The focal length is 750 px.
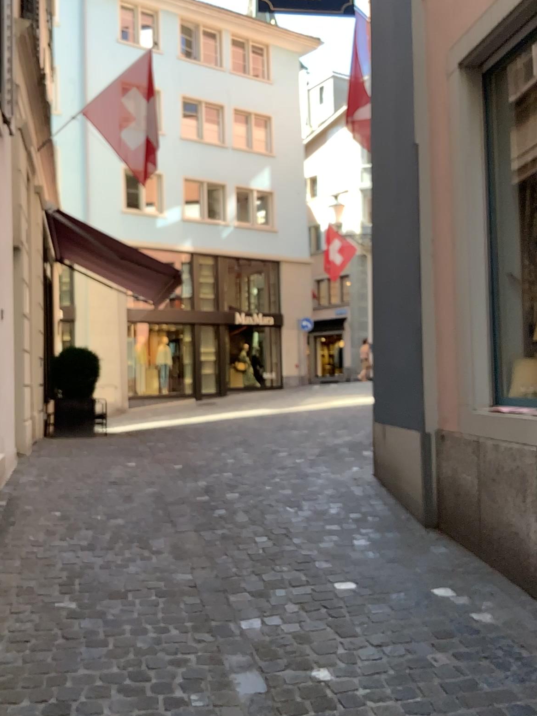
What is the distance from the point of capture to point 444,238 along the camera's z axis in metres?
4.70

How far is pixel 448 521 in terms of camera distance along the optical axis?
4545 mm

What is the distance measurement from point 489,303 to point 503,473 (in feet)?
3.30

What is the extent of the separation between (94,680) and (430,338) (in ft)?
9.77

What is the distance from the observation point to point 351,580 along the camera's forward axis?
382 cm

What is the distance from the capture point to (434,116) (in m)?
4.86

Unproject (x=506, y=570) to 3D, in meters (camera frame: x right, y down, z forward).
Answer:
(1.21, 1.08, 3.83)

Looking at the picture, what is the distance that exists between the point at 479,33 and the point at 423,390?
2.16 metres

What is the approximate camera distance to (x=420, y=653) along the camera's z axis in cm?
302

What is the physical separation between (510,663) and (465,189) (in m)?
2.69

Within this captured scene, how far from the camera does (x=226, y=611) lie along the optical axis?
3460mm

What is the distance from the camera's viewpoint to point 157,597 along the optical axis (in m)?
3.60

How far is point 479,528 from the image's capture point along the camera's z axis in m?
4.15

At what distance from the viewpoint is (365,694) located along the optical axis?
273 centimetres

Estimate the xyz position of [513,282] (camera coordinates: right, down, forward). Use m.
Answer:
(1.38, -0.42, 4.20)

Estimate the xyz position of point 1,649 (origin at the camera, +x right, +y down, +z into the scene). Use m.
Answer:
(-1.07, 1.17, 3.02)
